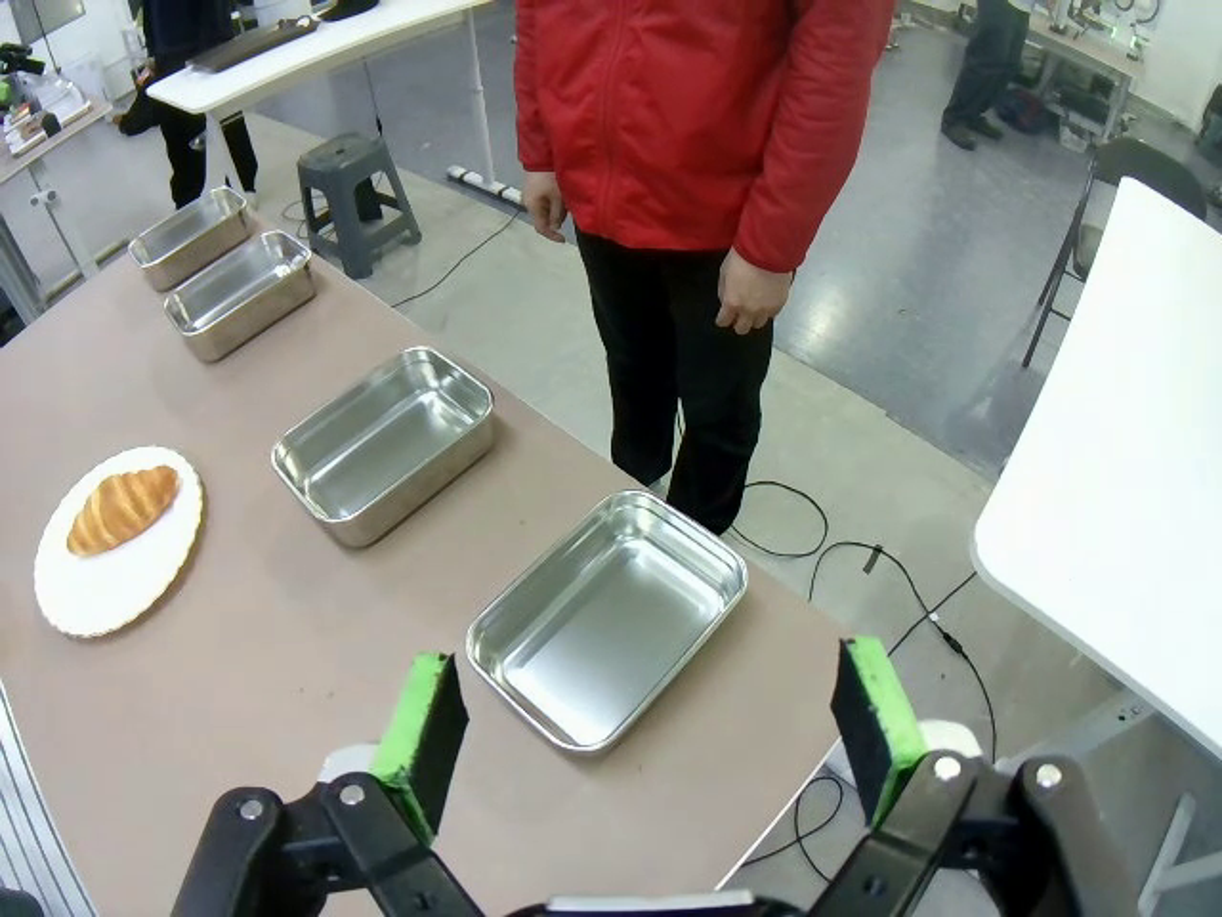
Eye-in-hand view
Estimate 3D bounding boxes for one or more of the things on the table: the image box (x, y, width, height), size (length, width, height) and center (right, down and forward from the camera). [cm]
silver metal tray: [466, 491, 281, 262], [17.9, 12.1, 4.7], [-0.2, 11.6, 49.0] cm
silver metal tray: [271, 348, 222, 198], [18.6, 13.9, 5.3], [-19.5, -1.1, 59.4] cm

